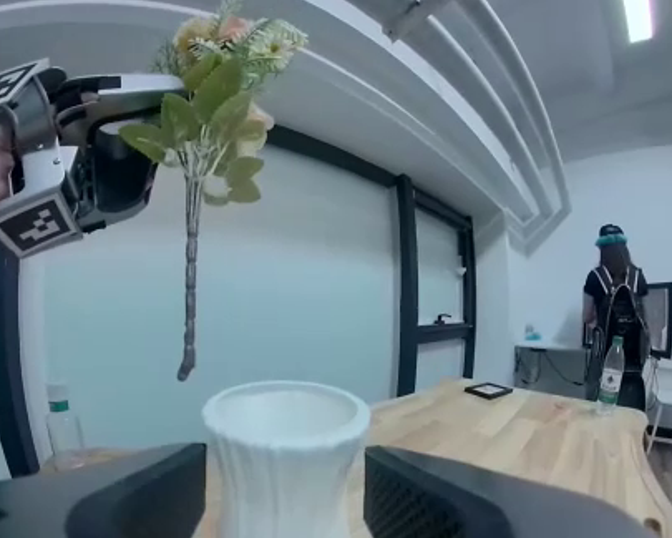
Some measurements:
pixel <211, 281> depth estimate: 79.6 centimeters
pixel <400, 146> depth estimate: 120.1 centimeters
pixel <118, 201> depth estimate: 15.8 centimeters
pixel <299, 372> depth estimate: 95.8 centimeters
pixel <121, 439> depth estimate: 49.1 centimeters
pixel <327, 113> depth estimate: 97.0 centimeters
